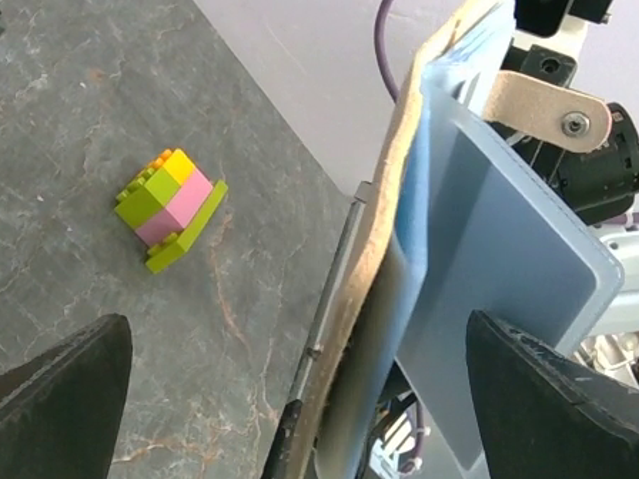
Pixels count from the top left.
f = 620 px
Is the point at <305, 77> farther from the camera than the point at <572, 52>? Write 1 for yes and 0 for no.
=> 1
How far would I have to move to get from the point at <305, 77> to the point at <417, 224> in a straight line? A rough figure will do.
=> 637 millimeters.
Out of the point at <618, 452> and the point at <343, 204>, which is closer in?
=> The point at <618, 452>.
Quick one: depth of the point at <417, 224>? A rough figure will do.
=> 114 millimeters.
